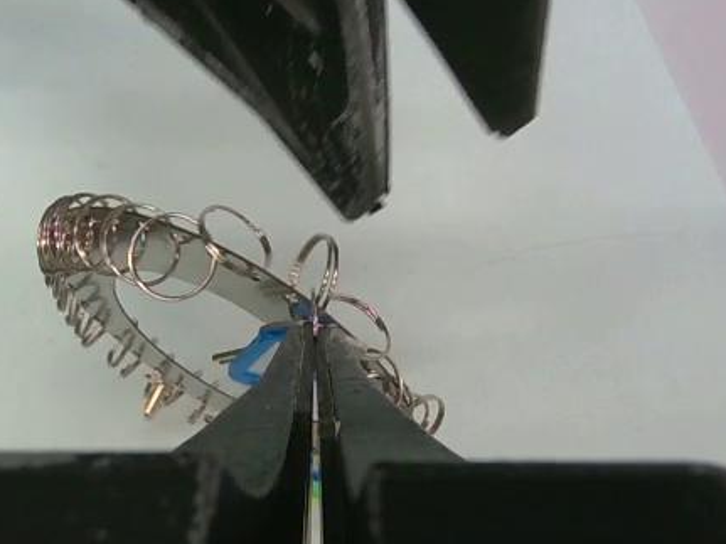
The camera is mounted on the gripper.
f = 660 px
<question>Is it the spot at (637,268) or the spot at (135,147) that's closer to the camera? Answer in a sentence.</question>
<answer>It's the spot at (135,147).</answer>
<question>Is distance camera to the spot at (53,425) smaller than 56 cm? True or false?</question>
<answer>true</answer>
<question>please estimate depth for the spot at (625,26)
Answer in centimeters. Answer in a sentence.</question>
<answer>It's roughly 74 cm from the lens.</answer>
